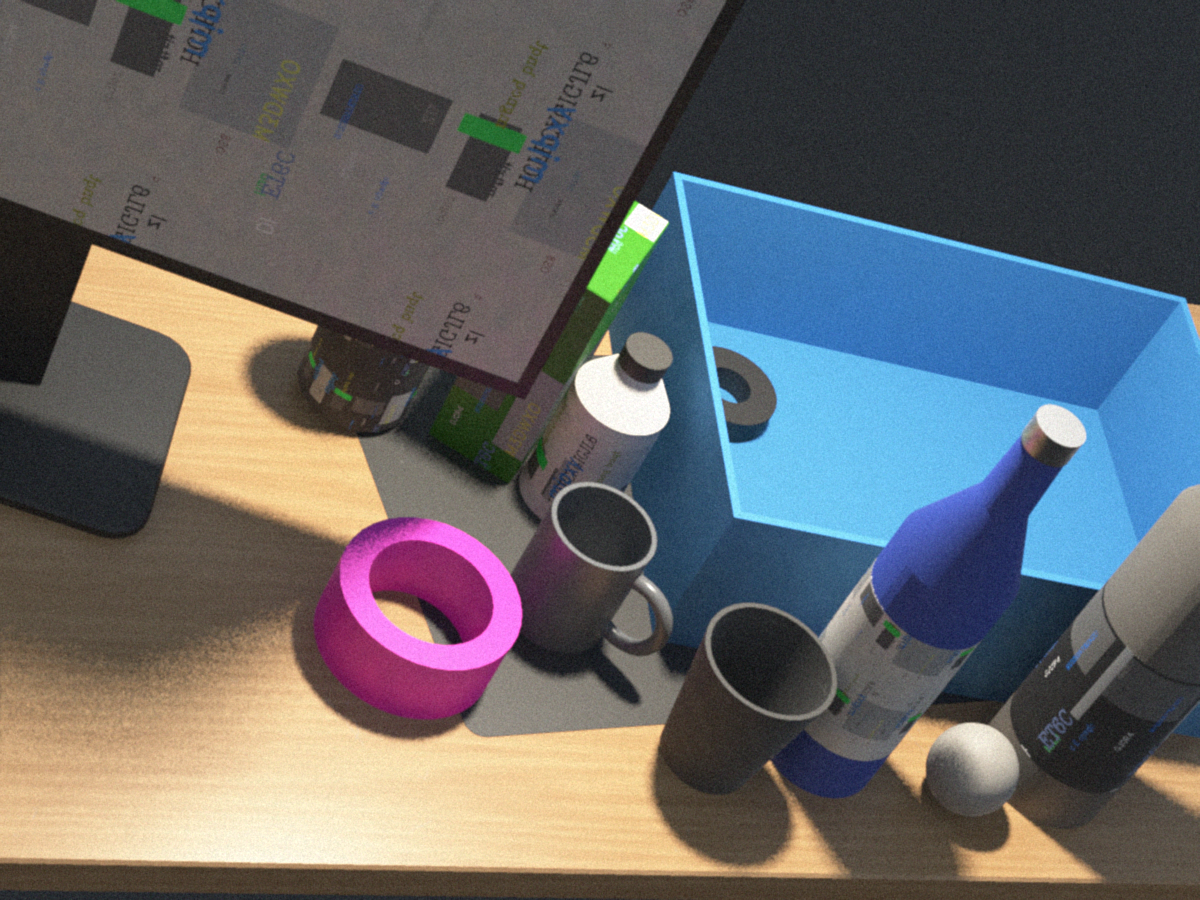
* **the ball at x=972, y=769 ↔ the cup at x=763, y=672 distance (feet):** 0.5
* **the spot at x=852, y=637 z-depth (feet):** 5.0
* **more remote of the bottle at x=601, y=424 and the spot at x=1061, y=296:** spot at x=1061, y=296
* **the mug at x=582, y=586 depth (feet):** 5.1
